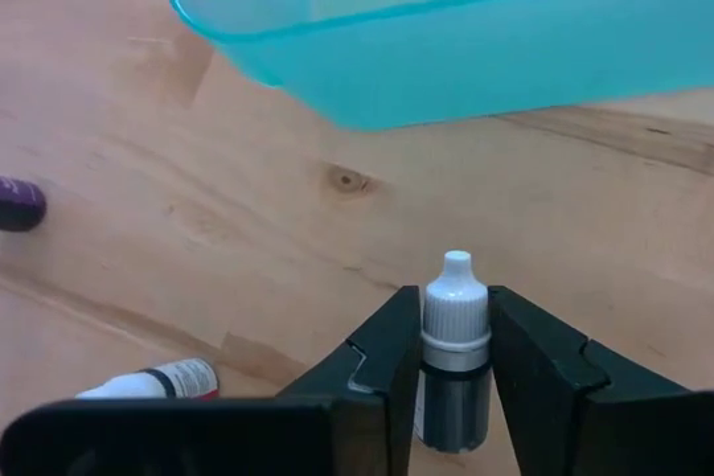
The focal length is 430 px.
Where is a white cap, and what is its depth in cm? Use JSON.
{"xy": [456, 329], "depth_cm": 9.5}
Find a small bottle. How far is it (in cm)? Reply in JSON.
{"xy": [183, 378], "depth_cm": 12.7}
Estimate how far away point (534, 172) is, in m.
0.14
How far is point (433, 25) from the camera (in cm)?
9.1
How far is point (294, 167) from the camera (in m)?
0.15
